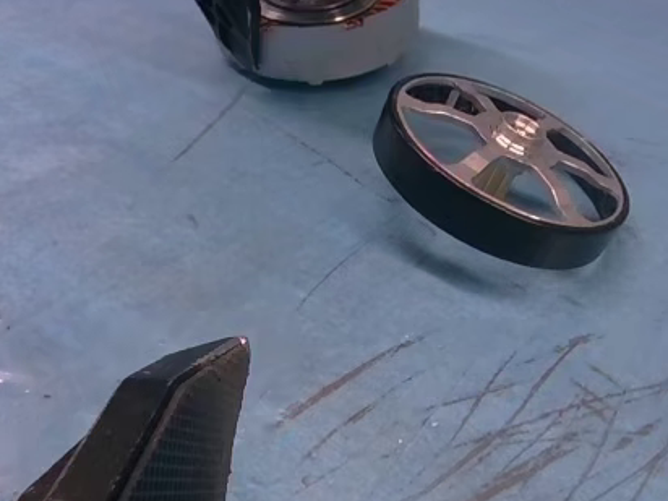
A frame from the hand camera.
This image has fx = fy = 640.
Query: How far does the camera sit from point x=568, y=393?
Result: roughly 16.1 cm
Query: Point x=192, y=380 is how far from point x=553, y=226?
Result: roughly 12.3 cm
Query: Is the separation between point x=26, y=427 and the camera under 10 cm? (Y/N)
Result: N
